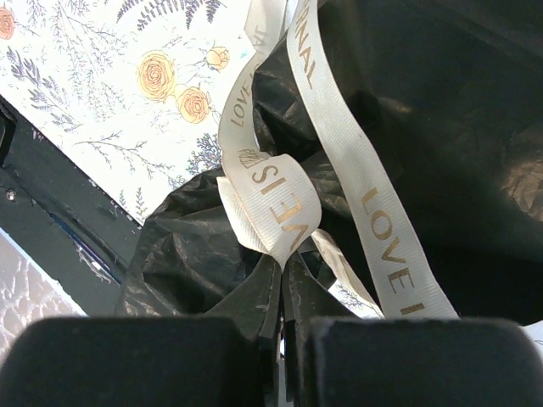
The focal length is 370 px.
Of the surface at (x=234, y=137) and the surface at (x=468, y=249), which has the smaller depth? Reply in plain English.
The nearer one is the surface at (x=468, y=249).

delta depth the surface at (x=203, y=259) vs the surface at (x=429, y=292)? Reply in plain English.
That's about 11.2 centimetres.

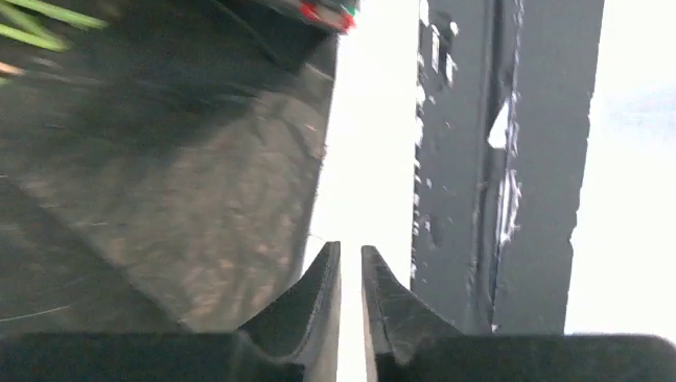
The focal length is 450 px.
Of the surface at (x=47, y=111) and the surface at (x=336, y=264), which has the smaller depth? Reply in plain English.
The nearer one is the surface at (x=336, y=264).

